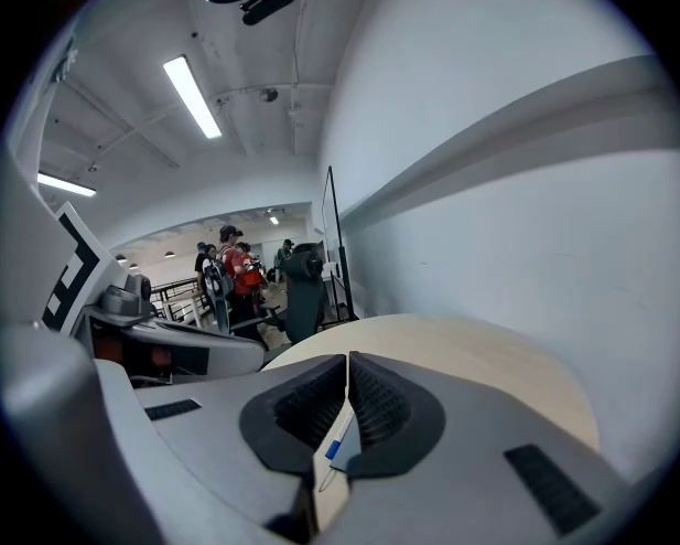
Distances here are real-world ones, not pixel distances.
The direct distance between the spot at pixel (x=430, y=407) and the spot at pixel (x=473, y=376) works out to 52.8 cm.
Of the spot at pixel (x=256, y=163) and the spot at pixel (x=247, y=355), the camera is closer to the spot at pixel (x=247, y=355).
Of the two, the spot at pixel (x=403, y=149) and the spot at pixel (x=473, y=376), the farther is the spot at pixel (x=403, y=149).
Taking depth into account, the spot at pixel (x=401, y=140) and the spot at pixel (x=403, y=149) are 6.0 cm apart.
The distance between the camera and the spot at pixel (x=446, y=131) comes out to 44.6 cm.
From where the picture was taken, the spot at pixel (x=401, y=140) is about 72.5 cm away.
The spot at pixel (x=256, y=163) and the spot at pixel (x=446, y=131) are 363.3 cm apart.
